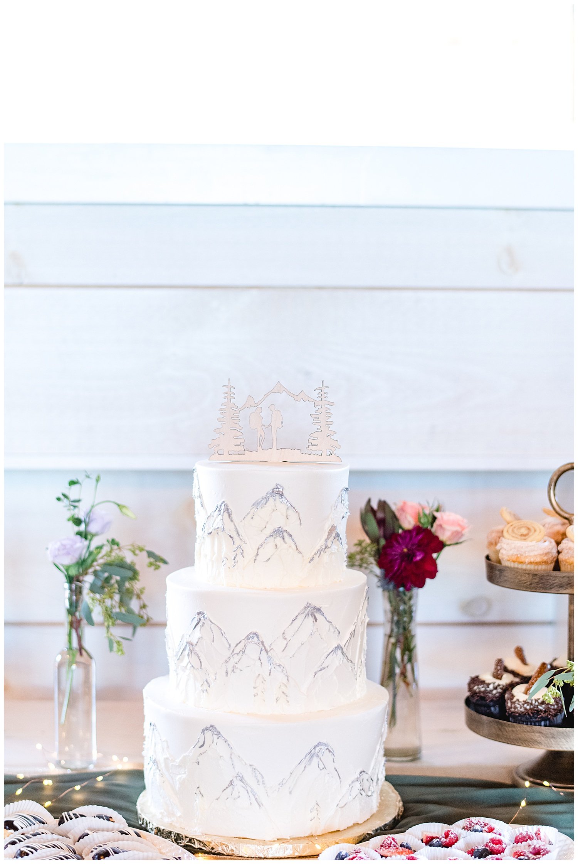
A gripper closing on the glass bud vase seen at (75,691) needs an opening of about 4.6 cm.
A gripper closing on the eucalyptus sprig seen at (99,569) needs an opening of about 11.6 cm.
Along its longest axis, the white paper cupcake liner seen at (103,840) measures 6.4 cm.
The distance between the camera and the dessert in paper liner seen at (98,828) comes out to 109.3 cm.
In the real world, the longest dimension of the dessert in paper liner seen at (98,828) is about 7.8 cm.
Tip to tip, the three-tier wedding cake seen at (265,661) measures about 42.3 cm.
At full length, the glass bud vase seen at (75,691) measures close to 20.8 cm.
